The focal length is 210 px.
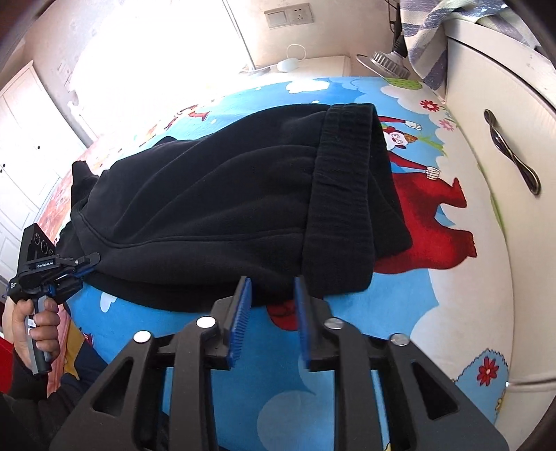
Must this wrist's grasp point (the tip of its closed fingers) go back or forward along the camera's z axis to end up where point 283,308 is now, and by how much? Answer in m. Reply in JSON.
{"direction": "forward", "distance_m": 0.030}

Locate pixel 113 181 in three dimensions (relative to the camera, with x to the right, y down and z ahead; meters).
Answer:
(-0.283, -0.082, 0.276)

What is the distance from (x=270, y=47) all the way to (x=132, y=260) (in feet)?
2.89

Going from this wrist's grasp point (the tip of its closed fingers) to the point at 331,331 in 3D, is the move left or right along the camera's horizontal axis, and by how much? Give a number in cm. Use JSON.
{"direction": "right", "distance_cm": 1.8}

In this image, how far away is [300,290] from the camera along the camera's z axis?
9.9 centimetres

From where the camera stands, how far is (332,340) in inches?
2.70

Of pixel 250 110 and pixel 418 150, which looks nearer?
pixel 418 150

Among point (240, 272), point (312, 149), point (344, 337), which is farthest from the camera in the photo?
point (312, 149)

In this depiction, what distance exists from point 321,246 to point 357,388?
0.334ft

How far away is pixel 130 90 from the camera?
823 millimetres

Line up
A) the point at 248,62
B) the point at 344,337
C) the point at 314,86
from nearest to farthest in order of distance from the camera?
1. the point at 344,337
2. the point at 314,86
3. the point at 248,62

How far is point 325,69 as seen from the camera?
0.50m

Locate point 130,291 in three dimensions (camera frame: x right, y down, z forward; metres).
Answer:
(-0.178, 0.073, 0.202)

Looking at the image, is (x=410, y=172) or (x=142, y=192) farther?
(x=142, y=192)

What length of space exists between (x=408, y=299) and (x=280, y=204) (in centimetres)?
12.3

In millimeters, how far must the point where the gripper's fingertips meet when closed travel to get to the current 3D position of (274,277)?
21

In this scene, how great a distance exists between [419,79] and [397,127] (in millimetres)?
376

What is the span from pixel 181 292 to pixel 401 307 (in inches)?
7.42

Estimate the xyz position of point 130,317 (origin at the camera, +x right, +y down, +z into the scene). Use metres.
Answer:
(-0.177, 0.104, 0.192)

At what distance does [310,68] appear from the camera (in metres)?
0.54

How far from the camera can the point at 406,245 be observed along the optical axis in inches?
5.84

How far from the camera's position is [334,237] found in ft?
0.46

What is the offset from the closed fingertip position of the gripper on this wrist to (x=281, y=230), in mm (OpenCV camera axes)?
(0, -36, 28)

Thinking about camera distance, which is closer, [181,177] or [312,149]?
[312,149]

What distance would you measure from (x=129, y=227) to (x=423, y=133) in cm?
40.5

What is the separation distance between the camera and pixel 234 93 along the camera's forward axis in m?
0.47

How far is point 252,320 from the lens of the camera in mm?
159
